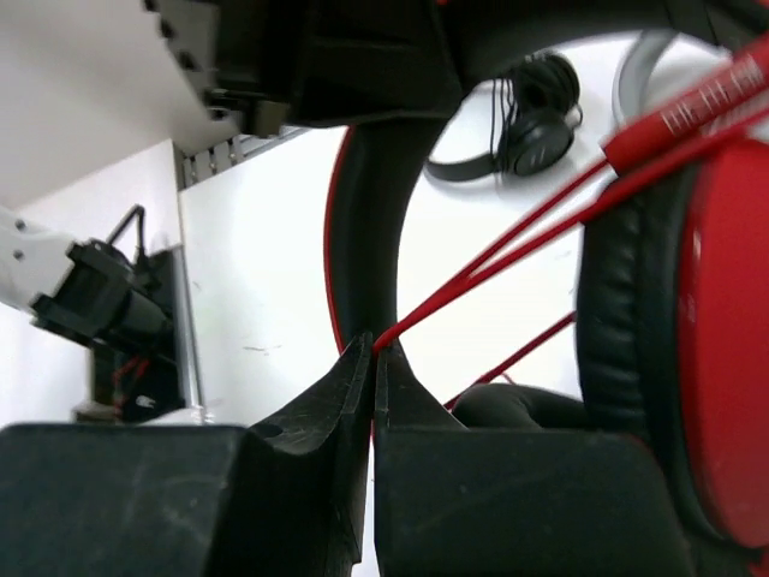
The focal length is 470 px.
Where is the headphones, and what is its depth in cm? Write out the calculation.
Pixel: (541, 87)
Opposite edges: (478, 178), (572, 67)
Size in pixels = sqrt((572 - 478)^2 + (178 - 67)^2) = 145 px
True size ≈ 14.0 cm
Distance = focal length * true size / size in pixels = 470 * 14.0 / 145 = 45.4 cm
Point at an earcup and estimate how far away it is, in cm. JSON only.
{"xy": [631, 249], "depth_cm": 12.1}
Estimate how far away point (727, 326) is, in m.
0.110
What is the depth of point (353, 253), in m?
0.172
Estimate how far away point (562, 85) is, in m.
0.454
